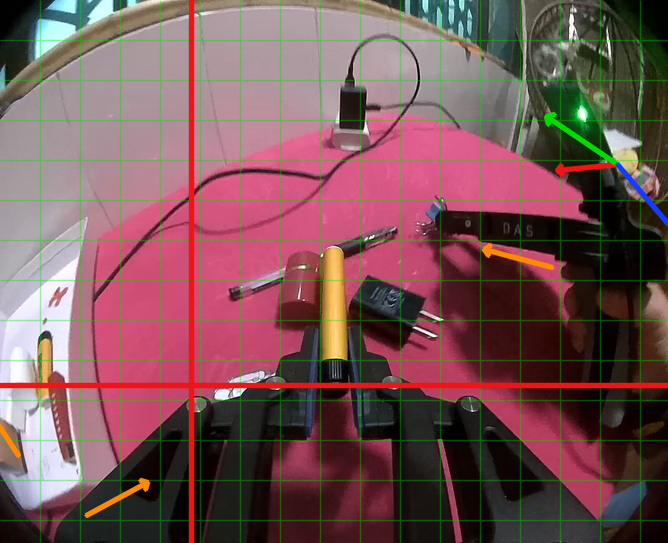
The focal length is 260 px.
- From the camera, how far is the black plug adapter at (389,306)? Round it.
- About 15 cm
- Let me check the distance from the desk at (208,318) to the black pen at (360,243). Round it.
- About 13 cm
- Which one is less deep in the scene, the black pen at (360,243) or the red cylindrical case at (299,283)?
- The red cylindrical case
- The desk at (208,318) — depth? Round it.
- About 17 cm
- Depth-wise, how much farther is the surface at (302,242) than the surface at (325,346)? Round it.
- About 12 cm
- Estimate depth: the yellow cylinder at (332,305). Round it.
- About 12 cm
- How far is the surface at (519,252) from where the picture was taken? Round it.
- About 21 cm
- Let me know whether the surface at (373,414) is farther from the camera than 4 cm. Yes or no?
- Yes
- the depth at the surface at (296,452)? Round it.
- About 11 cm
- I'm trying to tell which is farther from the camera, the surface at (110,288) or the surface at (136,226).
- The surface at (136,226)
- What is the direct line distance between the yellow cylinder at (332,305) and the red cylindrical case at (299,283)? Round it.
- About 4 cm
